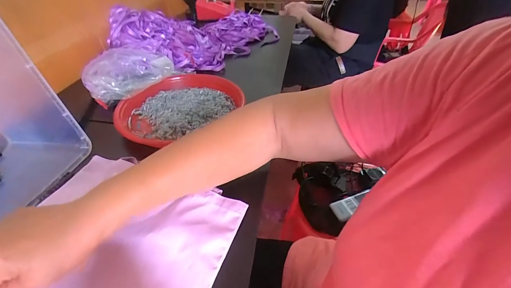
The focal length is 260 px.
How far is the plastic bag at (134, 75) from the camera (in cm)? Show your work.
Opposite edges: (90, 94), (165, 55)
Physical size: about 17.9 cm
Size in the image = sqrt((165 - 90)^2 + (94 - 55)^2) = 85 px
Depth = focal length * physical size / size in the image = 260 * 17.9 / 85 = 54.8 cm
